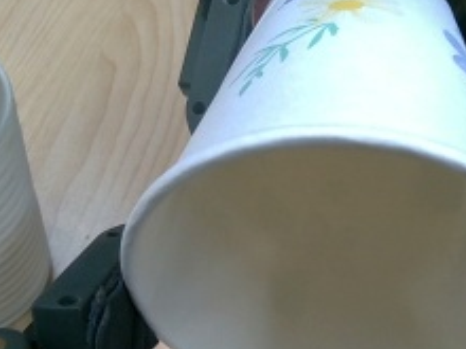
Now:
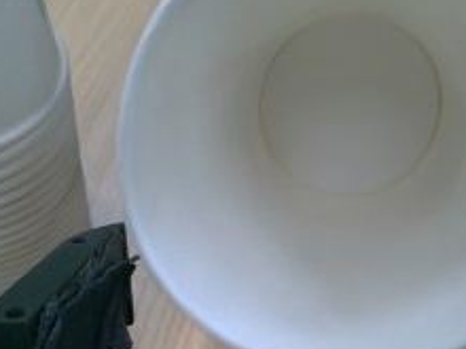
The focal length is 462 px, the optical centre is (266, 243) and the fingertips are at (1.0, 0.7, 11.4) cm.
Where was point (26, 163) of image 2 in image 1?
out of view
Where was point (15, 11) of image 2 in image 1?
out of view
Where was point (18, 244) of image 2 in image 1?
out of view
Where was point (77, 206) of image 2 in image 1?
[32, 236]
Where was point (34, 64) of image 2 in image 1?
out of view
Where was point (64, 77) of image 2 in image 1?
[9, 105]
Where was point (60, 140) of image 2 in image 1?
[10, 168]
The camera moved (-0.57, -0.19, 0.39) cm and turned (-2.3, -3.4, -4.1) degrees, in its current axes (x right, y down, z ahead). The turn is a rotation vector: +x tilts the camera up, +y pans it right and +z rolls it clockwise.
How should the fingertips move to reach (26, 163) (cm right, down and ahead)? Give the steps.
Match in image 1: out of view, so can't triangulate
Estimated depth ≈ 13.5 cm
Right of the camera = (x - centre x) × depth / focal length = (26 - 266) × 13.5 / 462 = -7.0 cm
Down from the camera = (y - centre y) × depth / focal length = (163 - 243) × 13.5 / 462 = -2.3 cm
Offset = (right, down, depth) - fingertips = (-7.0, -2.3, 13.5) - (1.0, 0.7, 11.4) = (-8.0, -3.0, 2.1) cm
Is that point where the fingertips would close? no
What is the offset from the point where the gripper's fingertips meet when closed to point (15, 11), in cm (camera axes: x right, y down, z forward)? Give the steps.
Match in image 1: out of view, so can't triangulate
Estimated depth ≈ 10.8 cm
Right of the camera = (x - centre x) × depth / focal length = (15 - 266) × 10.8 / 462 = -5.9 cm
Down from the camera = (y - centre y) × depth / focal length = (11 - 243) × 10.8 / 462 = -5.4 cm
Offset = (right, down, depth) - fingertips = (-5.9, -5.4, 10.8) - (1.0, 0.7, 11.4) = (-6.9, -6.1, -0.6) cm
Is that point where the fingertips would close? no
